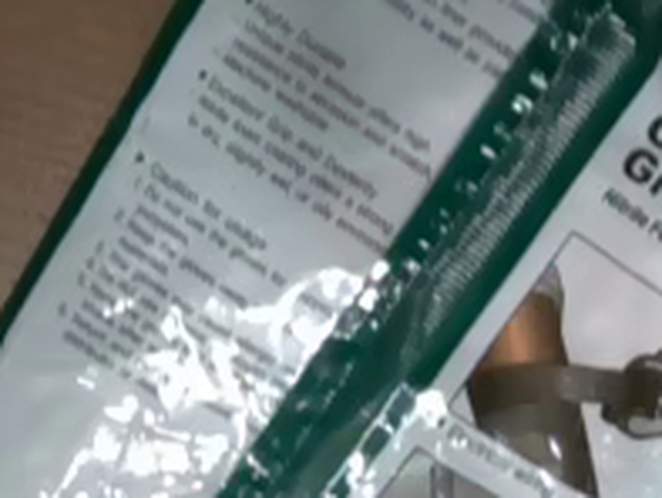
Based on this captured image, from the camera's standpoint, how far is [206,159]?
19.2 centimetres

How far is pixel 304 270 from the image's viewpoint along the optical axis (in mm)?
192

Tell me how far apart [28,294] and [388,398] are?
0.069m

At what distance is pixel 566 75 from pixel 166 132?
6.9 centimetres

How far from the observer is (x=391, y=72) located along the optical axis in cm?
18.6

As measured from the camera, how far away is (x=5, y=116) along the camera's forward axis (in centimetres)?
20.6

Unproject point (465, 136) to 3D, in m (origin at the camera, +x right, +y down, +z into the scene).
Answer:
(0.023, -0.019, 0.186)

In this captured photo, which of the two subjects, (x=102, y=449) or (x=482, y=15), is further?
(x=102, y=449)

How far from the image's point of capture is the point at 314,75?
7.40 inches

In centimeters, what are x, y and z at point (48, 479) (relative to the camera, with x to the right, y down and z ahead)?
(-5.4, 4.4, 20.7)

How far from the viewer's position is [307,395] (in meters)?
0.197

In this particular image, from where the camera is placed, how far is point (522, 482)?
196mm

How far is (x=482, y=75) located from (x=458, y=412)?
0.192 feet

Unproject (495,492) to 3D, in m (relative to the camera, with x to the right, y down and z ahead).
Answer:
(0.030, 0.045, 0.196)

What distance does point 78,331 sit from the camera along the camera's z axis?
0.659 feet

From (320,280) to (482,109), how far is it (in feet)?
0.132

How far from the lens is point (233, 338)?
0.196 m

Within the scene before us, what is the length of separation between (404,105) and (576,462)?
71mm
